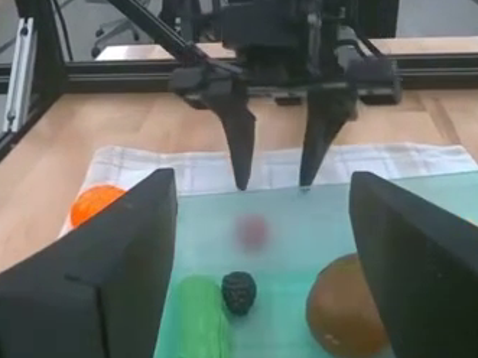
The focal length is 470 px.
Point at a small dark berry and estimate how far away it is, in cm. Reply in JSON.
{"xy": [239, 285], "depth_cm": 30.6}
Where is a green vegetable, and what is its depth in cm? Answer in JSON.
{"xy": [204, 319], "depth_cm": 27.6}
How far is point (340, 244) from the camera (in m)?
0.333
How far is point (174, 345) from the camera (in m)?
0.278
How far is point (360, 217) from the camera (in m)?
0.099
